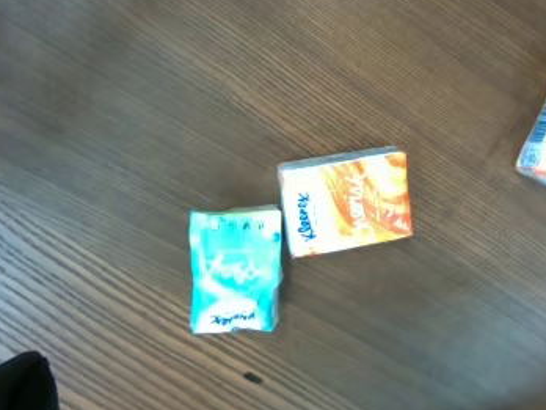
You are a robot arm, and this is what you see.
Q: Does moving the barcode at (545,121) to the image centre require decreasing its x-coordinate?
A: yes
Q: After a 180-degree roll of the camera about its lens axis, is the barcode pictured to the right or left of the teal pack?
A: left
